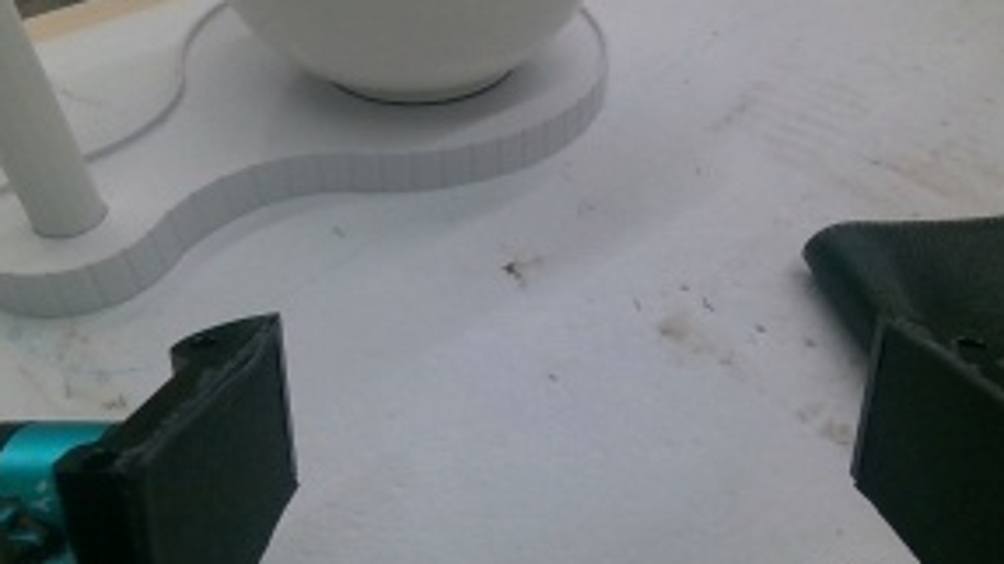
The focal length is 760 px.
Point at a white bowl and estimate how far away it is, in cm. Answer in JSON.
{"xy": [407, 12], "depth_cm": 21.9}
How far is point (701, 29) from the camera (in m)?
0.346
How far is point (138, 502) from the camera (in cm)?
6.8
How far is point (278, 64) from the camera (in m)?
0.288
